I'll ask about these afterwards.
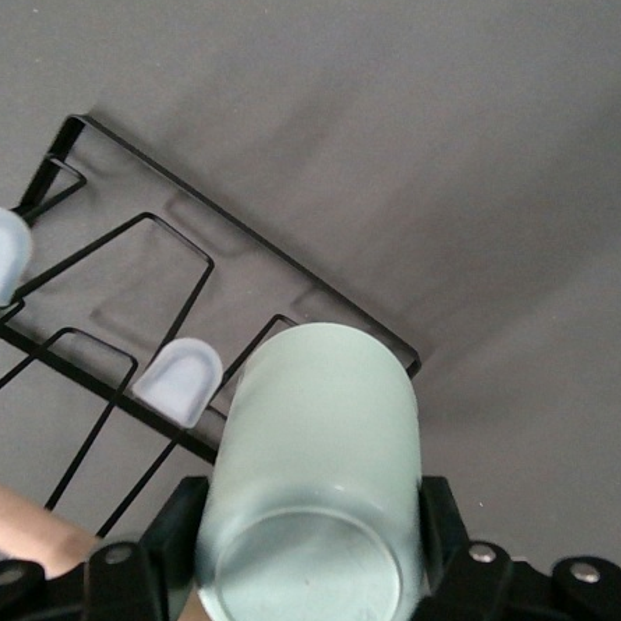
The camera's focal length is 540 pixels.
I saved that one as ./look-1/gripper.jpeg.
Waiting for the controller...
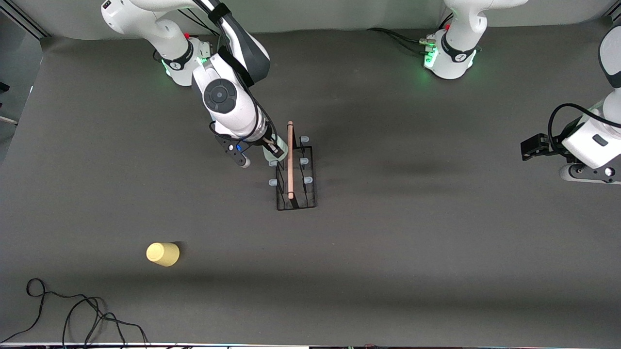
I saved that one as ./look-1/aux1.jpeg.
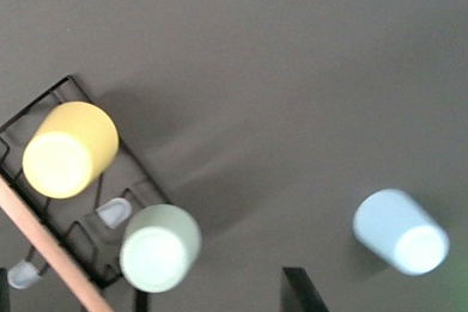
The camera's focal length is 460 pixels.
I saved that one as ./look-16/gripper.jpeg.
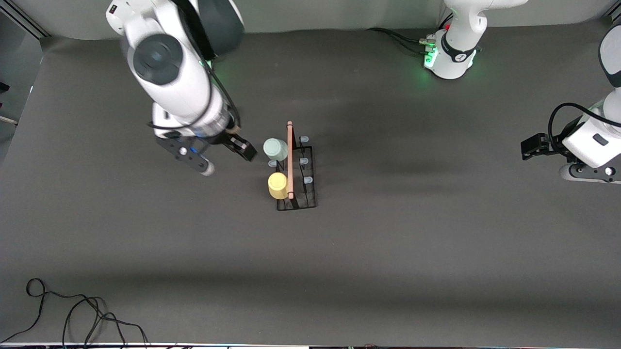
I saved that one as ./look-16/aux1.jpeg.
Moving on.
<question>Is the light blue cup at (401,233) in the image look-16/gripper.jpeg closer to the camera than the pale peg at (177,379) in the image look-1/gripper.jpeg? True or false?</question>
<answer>false</answer>
